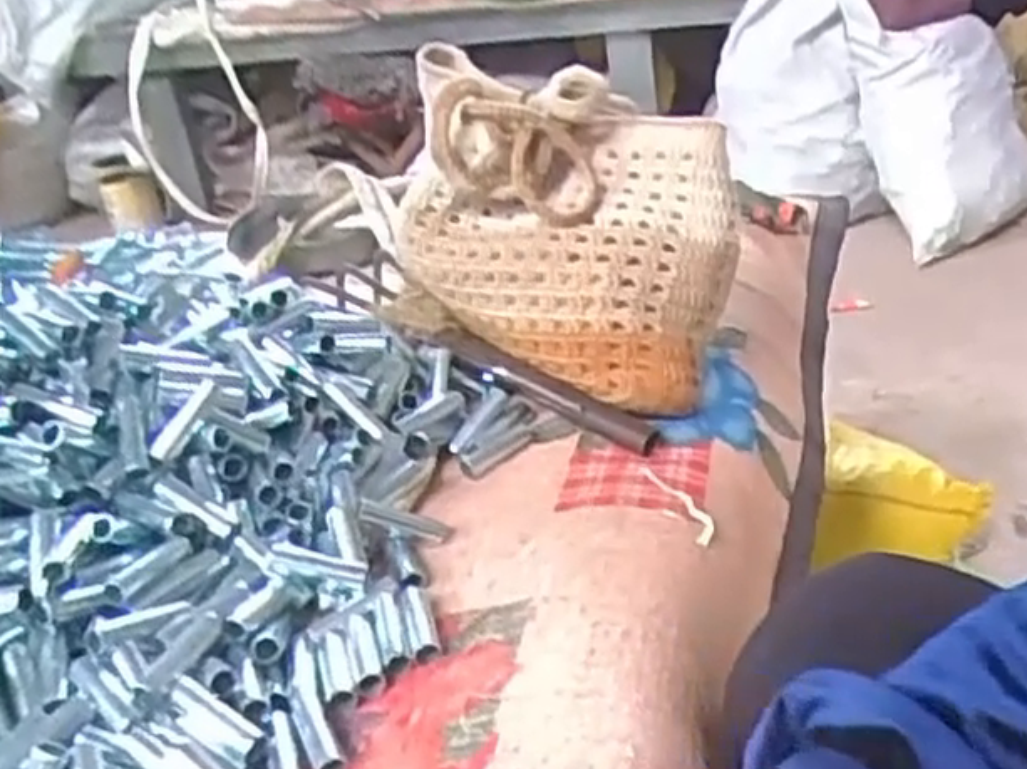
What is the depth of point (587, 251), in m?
0.601
